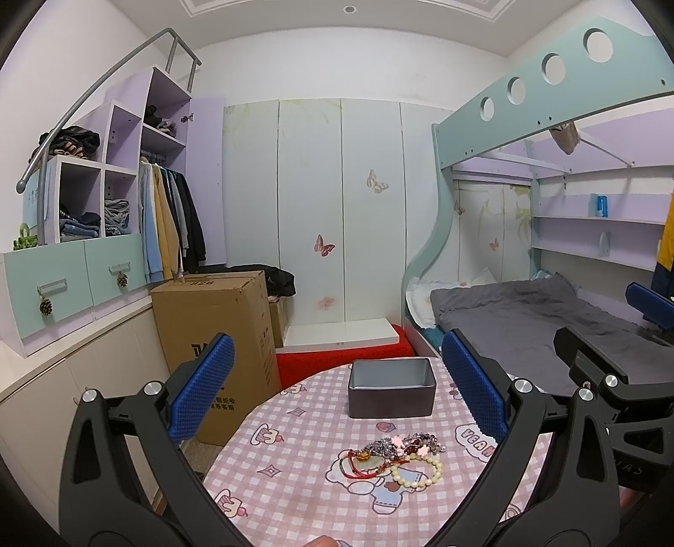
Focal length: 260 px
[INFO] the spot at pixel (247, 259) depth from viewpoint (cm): 153
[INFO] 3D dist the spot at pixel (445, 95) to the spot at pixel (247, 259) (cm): 177
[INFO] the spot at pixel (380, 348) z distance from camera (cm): 131
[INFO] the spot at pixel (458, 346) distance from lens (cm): 9
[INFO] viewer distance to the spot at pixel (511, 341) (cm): 88
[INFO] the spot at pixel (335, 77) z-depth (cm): 143
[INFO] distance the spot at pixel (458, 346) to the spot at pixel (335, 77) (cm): 182
